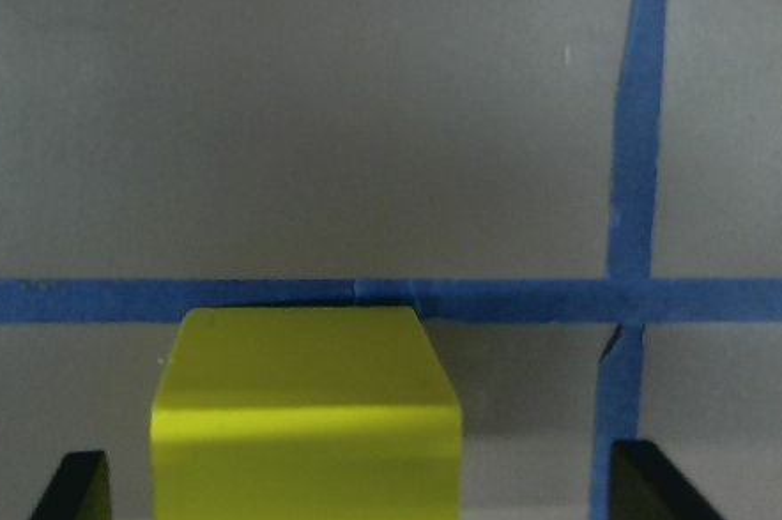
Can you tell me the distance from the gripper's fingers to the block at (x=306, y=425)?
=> around 1.4 inches
